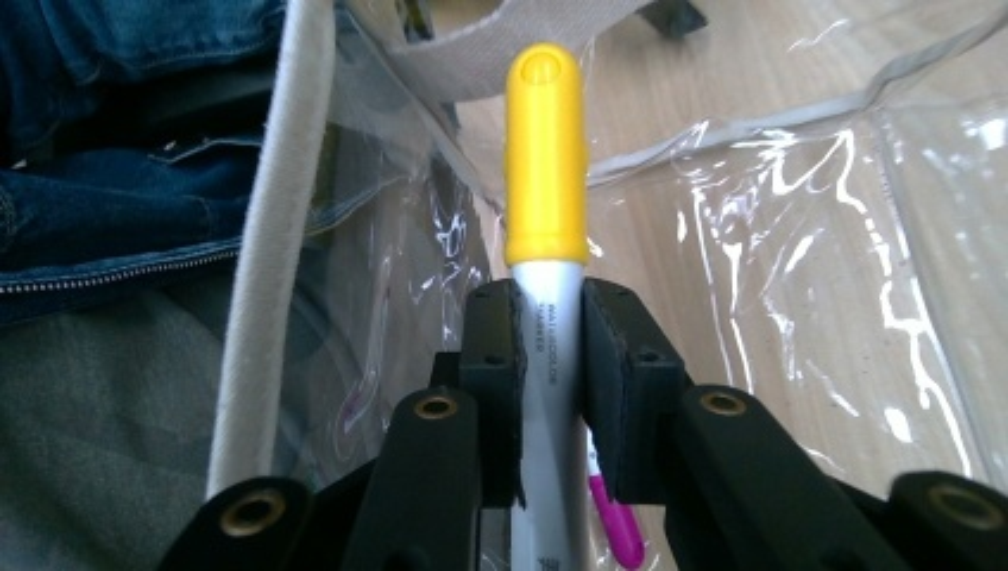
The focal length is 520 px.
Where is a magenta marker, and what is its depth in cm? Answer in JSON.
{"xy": [616, 531], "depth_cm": 24.6}
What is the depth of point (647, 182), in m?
0.276
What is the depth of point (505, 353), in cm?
8.1
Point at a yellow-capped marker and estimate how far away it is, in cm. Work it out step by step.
Position in the image: (547, 148)
Edge pixels: (545, 44), (545, 258)
Span in pixels = 258 - 44 = 214 px
Actual span ≈ 4.8 cm
Distance from the camera = focal length * actual span / span in pixels = 520 * 4.8 / 214 = 11.7 cm
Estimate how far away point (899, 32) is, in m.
0.256
